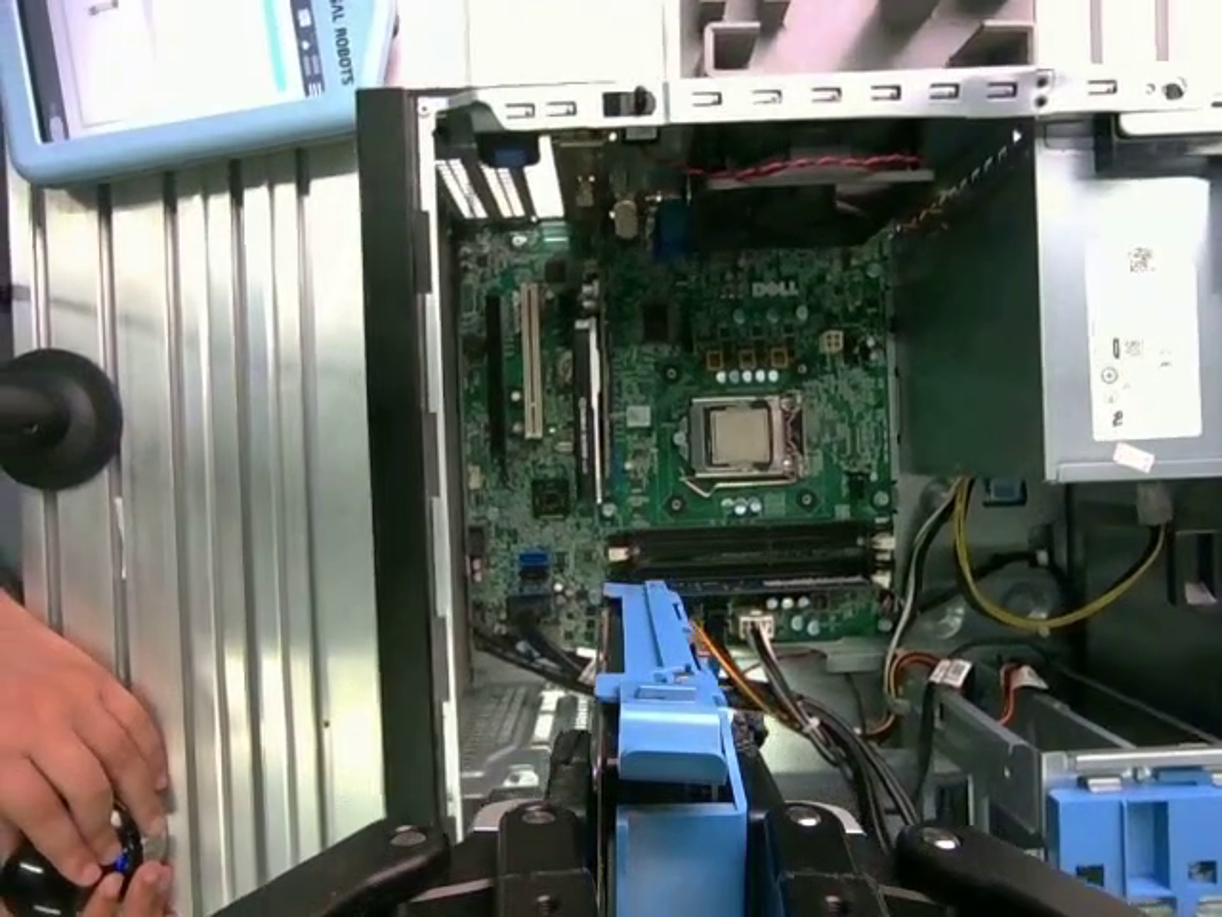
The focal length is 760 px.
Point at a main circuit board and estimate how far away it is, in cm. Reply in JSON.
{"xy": [676, 396], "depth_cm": 43.1}
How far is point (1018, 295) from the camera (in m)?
0.307
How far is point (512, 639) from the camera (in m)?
0.407
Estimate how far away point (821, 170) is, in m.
0.288
